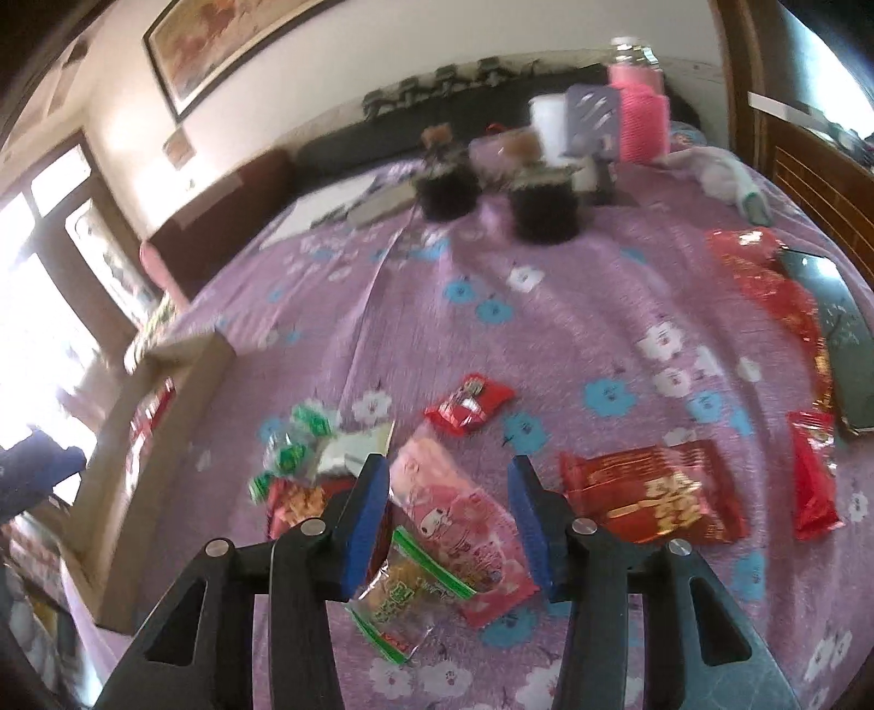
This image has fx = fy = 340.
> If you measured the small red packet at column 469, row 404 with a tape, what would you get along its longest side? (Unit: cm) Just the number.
3.9
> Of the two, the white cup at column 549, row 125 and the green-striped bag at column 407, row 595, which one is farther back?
white cup
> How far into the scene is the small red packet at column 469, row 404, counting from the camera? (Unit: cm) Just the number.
16.4
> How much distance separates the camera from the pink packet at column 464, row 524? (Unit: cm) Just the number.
12.2
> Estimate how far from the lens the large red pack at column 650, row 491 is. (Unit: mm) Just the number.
104
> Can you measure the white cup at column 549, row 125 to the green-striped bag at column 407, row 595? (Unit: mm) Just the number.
384
